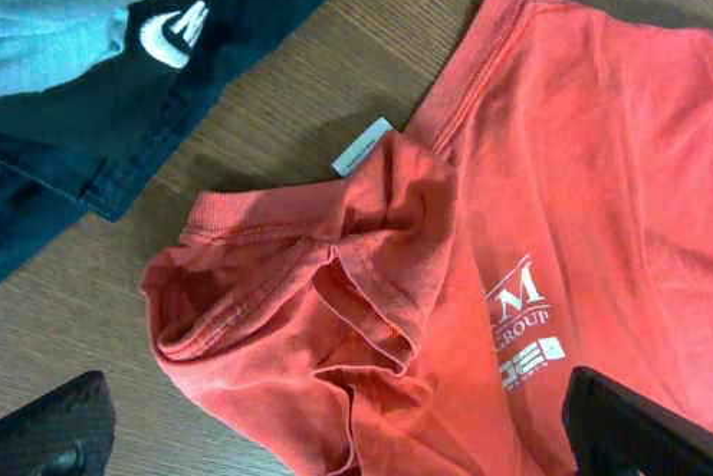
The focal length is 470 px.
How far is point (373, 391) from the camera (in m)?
0.225
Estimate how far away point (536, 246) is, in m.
0.251
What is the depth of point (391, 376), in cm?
22.6
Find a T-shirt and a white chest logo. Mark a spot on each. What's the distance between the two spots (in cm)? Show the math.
T-shirt: pixel (607, 128), depth ≈ 24.5 cm
White chest logo: pixel (163, 51), depth ≈ 14.7 cm
Gap across the image ≈ 19.7 cm
Depth gap = 24.5 − 14.7 = 9.8 cm
Distance = √(gap across the image² + depth gap²) = √(19.7² + 9.8²) = 22.0 cm
